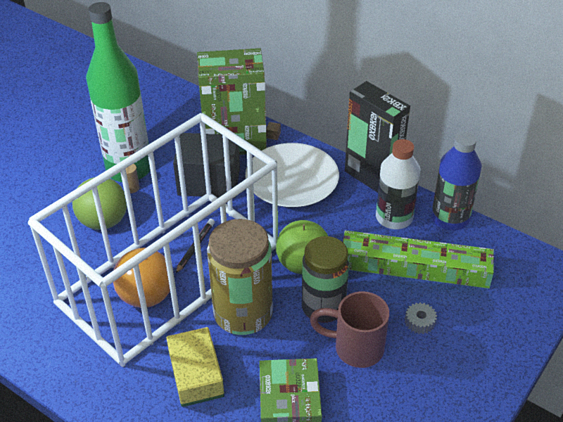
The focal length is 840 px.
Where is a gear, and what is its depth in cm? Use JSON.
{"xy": [423, 322], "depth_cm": 114.7}
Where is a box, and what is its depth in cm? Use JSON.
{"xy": [290, 390], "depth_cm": 105.9}
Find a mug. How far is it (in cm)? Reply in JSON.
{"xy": [359, 317], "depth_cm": 114.0}
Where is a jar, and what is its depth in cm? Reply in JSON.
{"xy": [241, 276], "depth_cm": 105.9}
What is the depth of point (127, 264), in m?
1.015
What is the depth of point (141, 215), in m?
1.315
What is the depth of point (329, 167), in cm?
136.3
